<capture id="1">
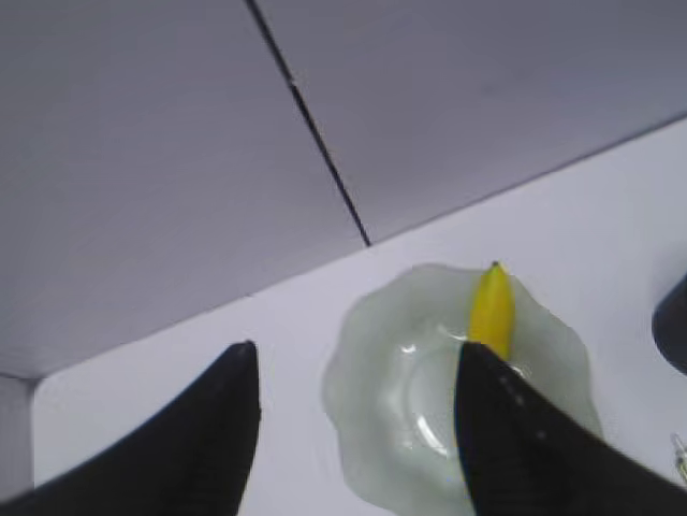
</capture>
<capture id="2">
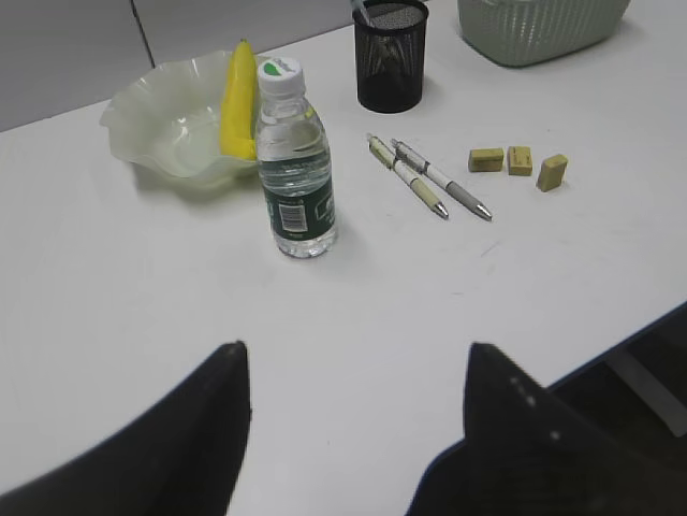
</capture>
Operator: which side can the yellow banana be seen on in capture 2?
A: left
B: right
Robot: A
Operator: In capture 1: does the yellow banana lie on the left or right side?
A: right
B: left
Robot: A
